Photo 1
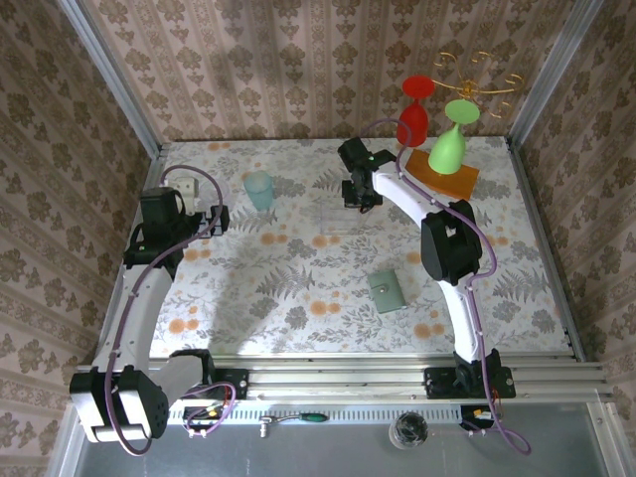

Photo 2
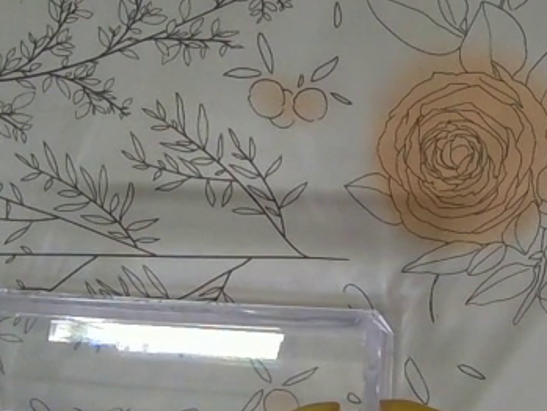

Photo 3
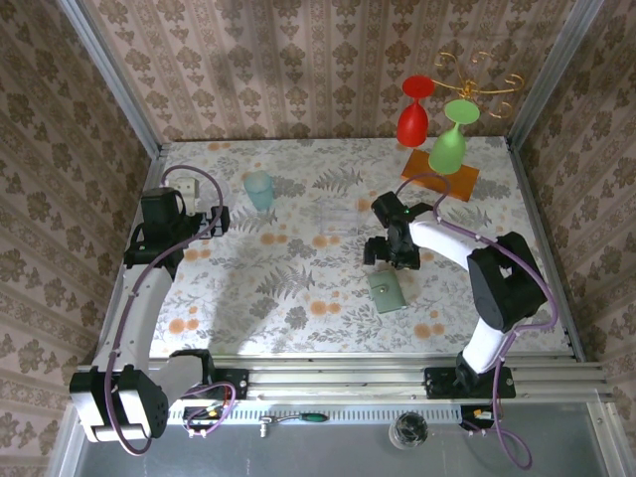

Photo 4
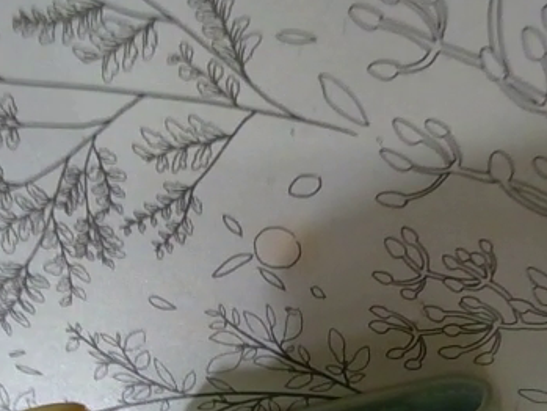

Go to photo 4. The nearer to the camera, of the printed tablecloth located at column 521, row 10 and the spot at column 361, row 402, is the printed tablecloth located at column 521, row 10.
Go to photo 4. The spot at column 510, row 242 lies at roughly 10.6cm from the camera.
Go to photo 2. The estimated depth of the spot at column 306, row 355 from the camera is 15.1cm.
